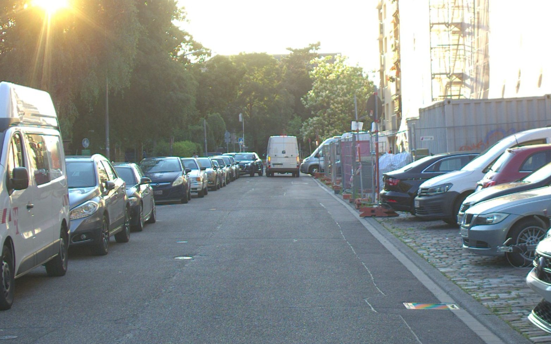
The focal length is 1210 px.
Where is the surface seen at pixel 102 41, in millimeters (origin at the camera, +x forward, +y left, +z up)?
(45650, 6527, 4882)

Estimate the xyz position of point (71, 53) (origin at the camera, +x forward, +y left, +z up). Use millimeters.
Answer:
(42300, 7125, 4128)

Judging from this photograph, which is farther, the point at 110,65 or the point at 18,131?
the point at 110,65

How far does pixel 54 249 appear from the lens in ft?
46.7

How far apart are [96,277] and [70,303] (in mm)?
2706

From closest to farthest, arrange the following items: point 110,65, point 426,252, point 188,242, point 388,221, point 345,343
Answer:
point 345,343 < point 426,252 < point 188,242 < point 388,221 < point 110,65

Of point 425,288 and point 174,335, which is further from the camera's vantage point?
point 425,288

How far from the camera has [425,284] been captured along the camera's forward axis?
1475 cm

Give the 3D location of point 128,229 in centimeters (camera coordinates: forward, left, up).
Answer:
(2023, 246, -96)

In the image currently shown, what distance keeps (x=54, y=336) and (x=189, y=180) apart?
26.5 meters

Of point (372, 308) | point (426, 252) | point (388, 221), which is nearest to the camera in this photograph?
point (372, 308)

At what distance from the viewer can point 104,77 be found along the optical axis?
4310 cm

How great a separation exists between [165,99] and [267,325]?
50788 mm

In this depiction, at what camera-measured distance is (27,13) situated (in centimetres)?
4444

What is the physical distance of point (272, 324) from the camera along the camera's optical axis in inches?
438

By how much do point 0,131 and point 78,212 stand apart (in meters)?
3.36

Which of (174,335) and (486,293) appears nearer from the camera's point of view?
(174,335)

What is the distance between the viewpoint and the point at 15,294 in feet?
39.9

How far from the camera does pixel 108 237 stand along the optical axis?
1829 centimetres

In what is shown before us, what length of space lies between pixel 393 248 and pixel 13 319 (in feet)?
30.7

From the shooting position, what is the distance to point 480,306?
1230 cm

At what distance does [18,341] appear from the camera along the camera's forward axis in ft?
33.1

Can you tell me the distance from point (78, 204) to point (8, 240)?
440 centimetres
